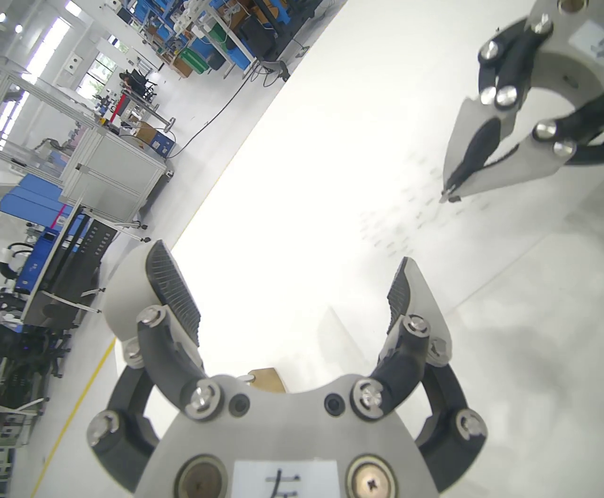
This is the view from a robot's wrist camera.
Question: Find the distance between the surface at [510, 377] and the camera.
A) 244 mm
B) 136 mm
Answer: B) 136 mm

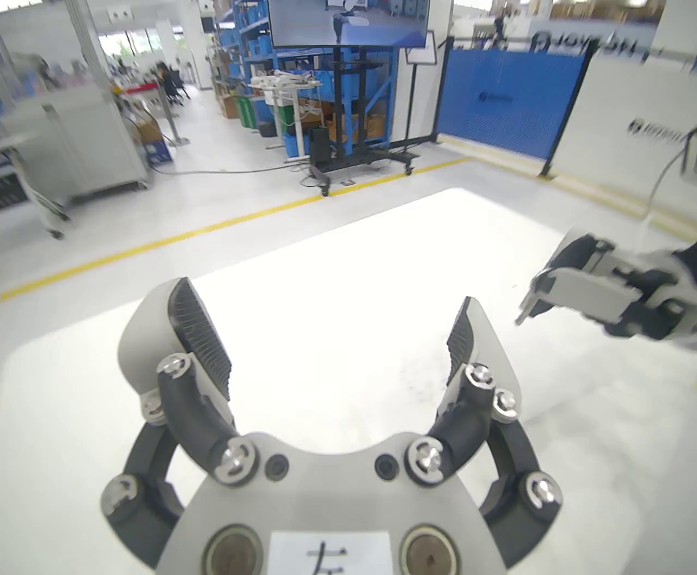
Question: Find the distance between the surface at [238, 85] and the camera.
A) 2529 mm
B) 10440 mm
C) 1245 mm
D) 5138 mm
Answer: D) 5138 mm

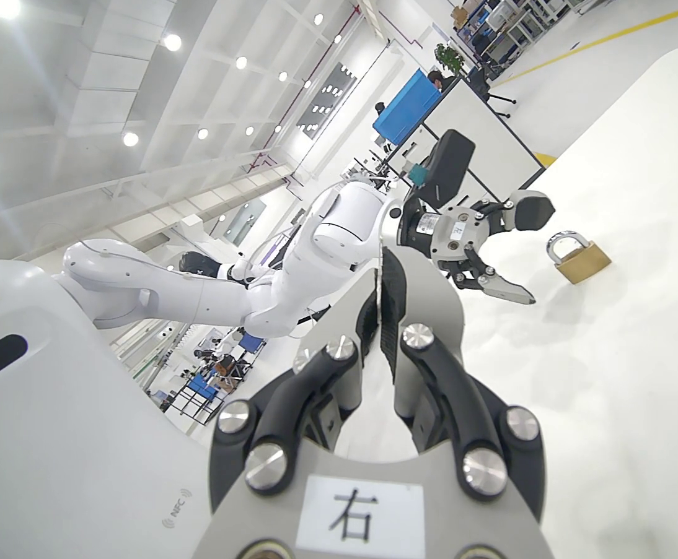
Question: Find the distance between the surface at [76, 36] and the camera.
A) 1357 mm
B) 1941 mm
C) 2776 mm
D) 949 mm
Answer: C) 2776 mm

